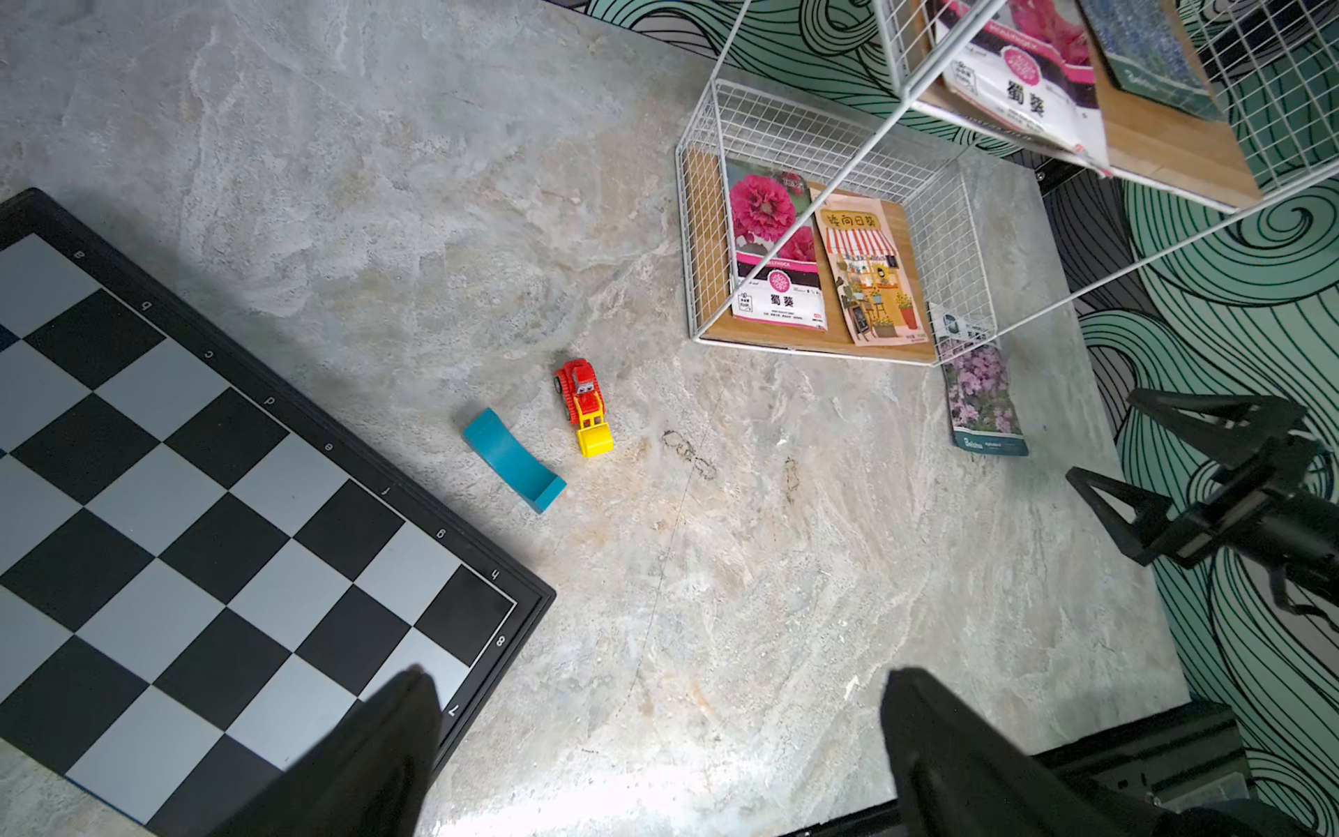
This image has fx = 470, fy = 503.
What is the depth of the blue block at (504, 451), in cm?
32.3
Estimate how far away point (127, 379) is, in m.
0.253
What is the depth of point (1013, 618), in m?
0.496
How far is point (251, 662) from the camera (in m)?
0.243
